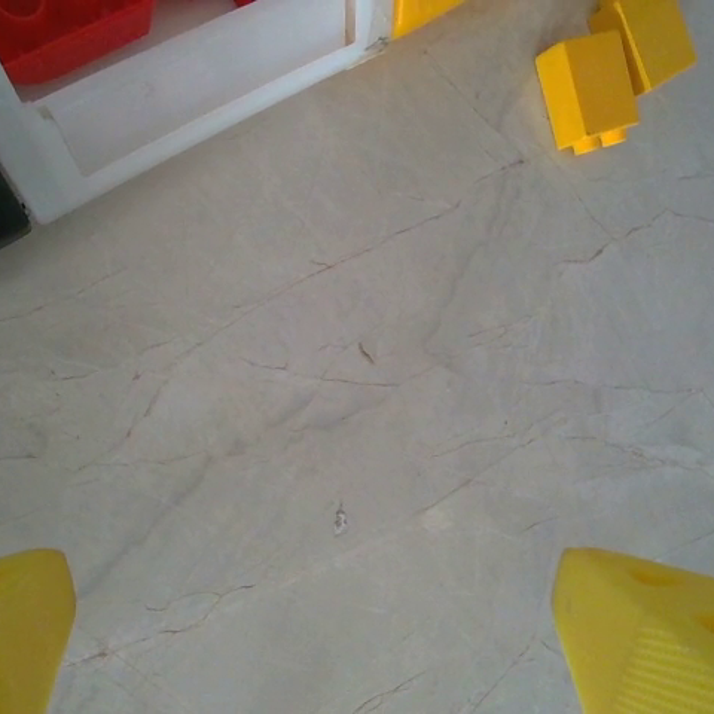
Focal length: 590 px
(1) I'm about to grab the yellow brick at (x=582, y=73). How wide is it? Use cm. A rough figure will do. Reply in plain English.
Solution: My estimate is 3 cm.
